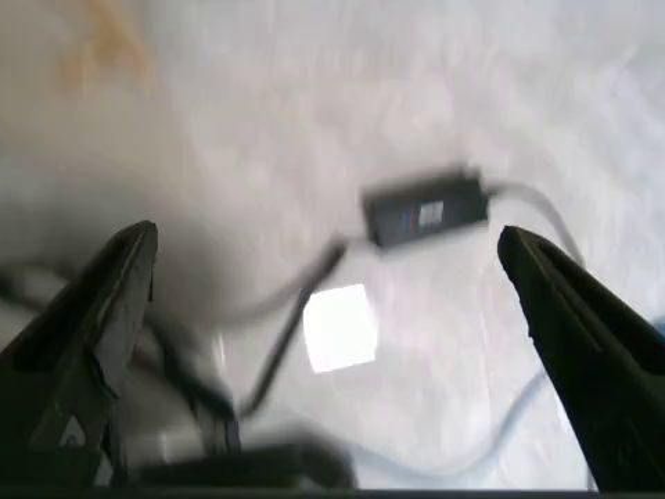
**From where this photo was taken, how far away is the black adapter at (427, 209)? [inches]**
30.1 inches

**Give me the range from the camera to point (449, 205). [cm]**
77.6 centimeters

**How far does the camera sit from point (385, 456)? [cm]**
85.9 centimeters

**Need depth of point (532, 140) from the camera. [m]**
0.843 meters

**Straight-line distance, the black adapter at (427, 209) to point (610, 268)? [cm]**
39.6 centimeters

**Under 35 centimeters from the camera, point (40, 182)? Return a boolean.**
false

